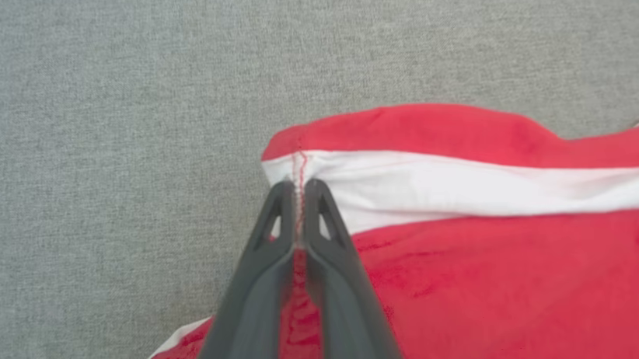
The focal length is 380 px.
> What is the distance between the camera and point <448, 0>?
Estimated at 20.6 centimeters.
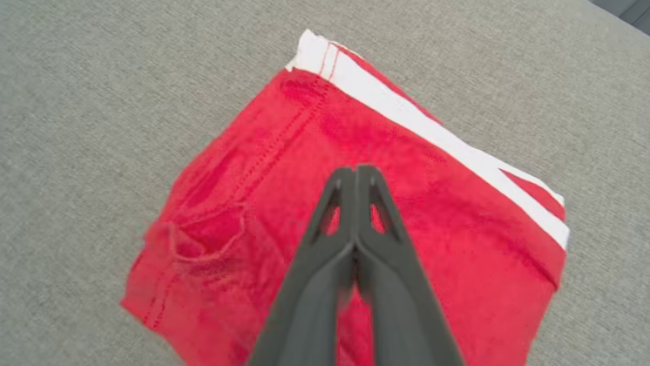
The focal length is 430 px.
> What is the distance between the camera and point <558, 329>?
Estimated at 21.1 centimeters.
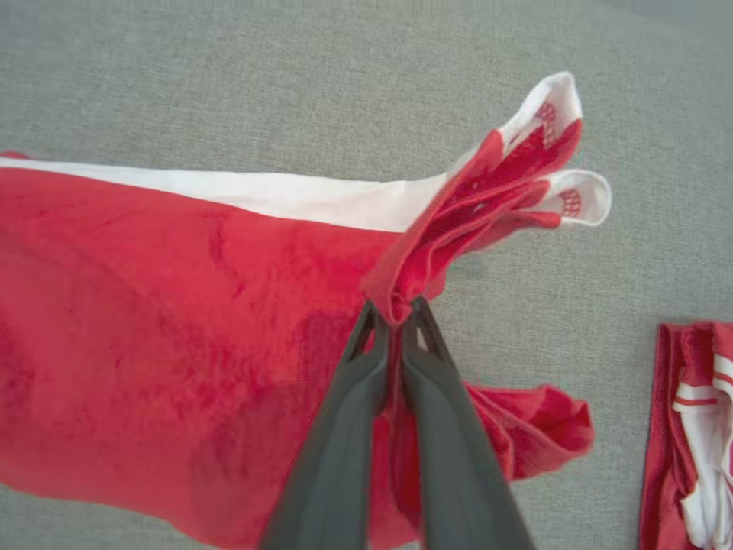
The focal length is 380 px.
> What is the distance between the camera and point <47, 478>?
Estimated at 16.3 centimeters.
